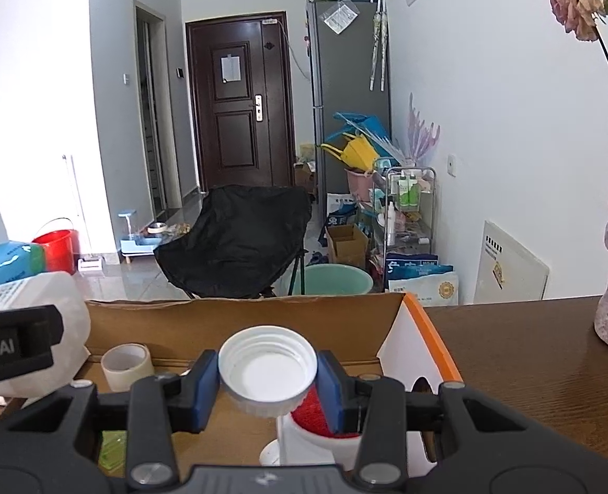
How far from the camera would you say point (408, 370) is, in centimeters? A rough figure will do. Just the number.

27

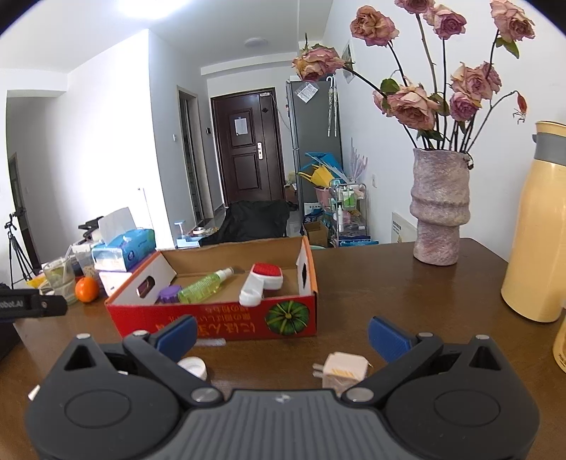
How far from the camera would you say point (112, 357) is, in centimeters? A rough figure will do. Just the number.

7

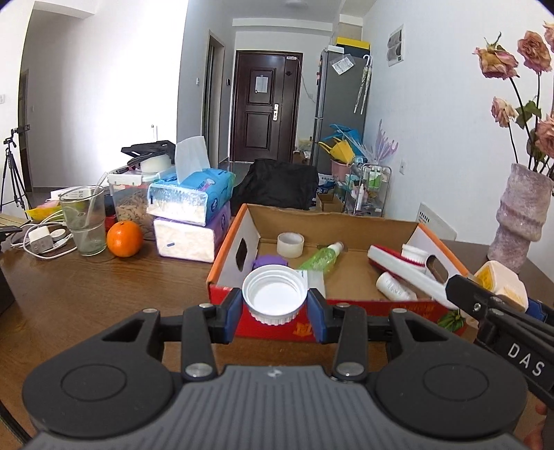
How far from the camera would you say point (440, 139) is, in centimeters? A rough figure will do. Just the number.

116

